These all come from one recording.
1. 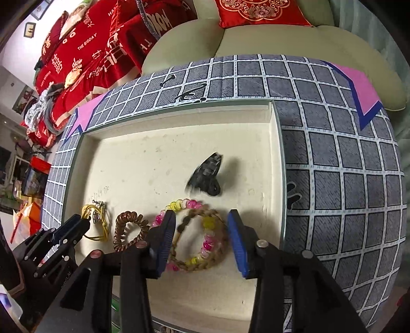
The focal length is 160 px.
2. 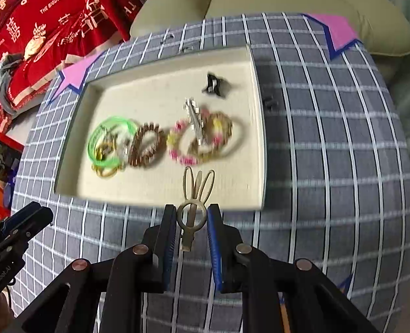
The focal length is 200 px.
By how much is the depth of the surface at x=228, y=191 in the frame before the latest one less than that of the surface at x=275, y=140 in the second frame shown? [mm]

76 millimetres

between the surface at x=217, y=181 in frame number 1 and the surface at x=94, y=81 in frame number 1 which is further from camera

the surface at x=94, y=81 in frame number 1

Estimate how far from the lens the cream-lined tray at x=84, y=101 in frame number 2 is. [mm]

about 301 millimetres

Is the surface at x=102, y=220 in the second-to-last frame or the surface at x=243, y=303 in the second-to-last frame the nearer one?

the surface at x=243, y=303 in the second-to-last frame

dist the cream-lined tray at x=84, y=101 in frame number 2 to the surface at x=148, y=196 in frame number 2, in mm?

about 222 millimetres

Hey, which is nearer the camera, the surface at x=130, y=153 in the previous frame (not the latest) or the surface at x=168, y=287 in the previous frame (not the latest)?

the surface at x=168, y=287 in the previous frame (not the latest)

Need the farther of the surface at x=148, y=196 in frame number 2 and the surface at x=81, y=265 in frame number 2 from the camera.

the surface at x=148, y=196 in frame number 2

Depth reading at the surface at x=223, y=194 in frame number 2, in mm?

about 215 millimetres

